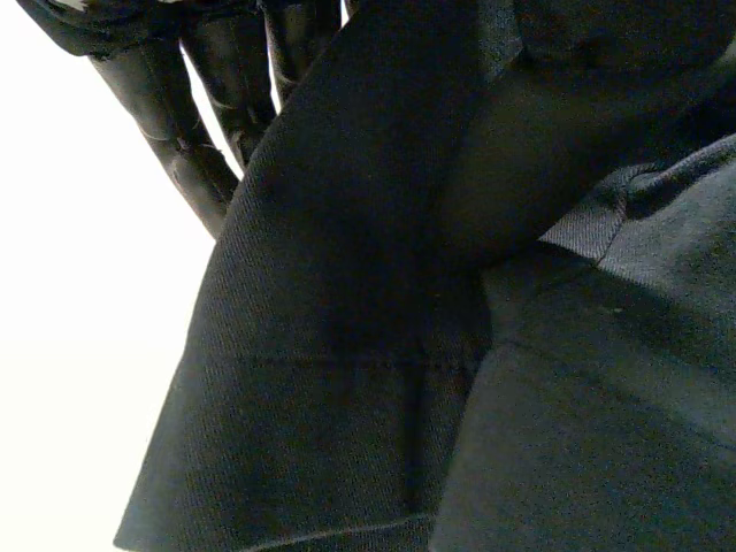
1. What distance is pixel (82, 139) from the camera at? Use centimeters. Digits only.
54.0
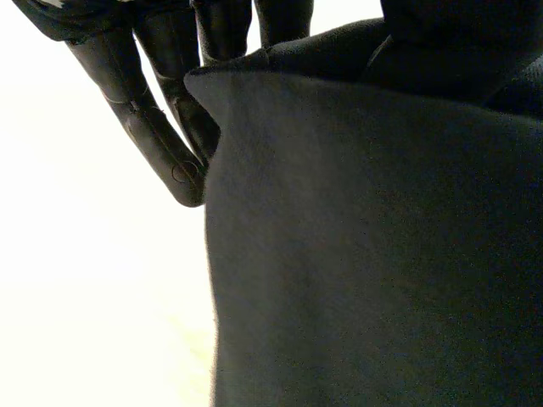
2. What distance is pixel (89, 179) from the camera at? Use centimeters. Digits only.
40.1
